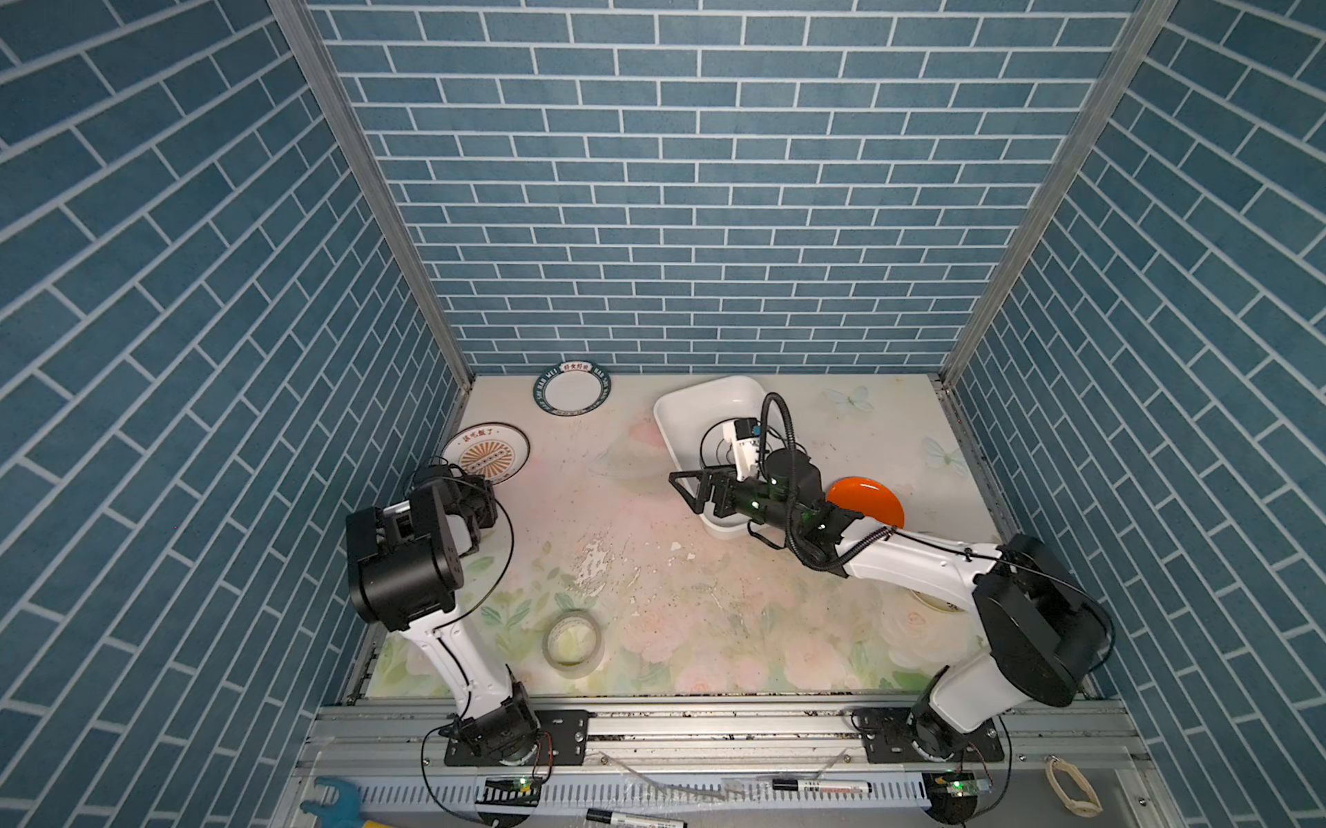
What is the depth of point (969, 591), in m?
0.468
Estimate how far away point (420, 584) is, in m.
0.517
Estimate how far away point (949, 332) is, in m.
1.198
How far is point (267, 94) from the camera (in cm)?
70.0
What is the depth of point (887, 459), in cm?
108.9
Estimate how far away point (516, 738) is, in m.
0.691
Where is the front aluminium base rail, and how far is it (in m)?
(739, 763), 0.741 m
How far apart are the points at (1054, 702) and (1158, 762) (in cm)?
50.6
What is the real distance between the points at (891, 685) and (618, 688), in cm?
43.1
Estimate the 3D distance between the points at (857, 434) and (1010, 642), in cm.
70.8
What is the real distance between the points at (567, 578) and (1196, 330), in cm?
100.5
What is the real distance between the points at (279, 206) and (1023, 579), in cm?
104.1
